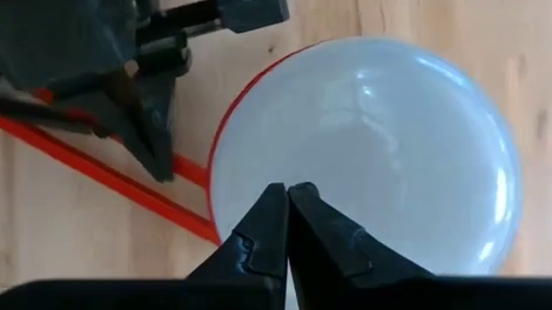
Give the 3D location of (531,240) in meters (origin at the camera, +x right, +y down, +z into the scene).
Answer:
(0.195, 0.065, 0.307)

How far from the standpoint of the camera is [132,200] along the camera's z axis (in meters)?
0.270

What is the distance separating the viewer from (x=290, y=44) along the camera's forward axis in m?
0.278

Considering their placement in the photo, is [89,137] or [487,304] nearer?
[487,304]

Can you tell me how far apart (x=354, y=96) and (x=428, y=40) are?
0.178 metres

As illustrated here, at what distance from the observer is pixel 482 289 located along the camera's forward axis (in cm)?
3.7

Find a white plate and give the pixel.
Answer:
(368,167)

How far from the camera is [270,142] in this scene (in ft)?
0.481

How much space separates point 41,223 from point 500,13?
1.233ft

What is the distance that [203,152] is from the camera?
27.4 centimetres

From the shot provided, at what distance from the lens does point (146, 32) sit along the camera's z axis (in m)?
0.203

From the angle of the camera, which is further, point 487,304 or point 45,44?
point 45,44

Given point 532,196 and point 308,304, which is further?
point 532,196

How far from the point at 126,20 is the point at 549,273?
34.6 cm

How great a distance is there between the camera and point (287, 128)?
147 mm

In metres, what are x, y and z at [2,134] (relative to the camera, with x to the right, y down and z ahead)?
(-0.194, -0.014, 0.257)

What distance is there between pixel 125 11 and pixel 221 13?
6.4cm

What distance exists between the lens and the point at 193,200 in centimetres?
27.5
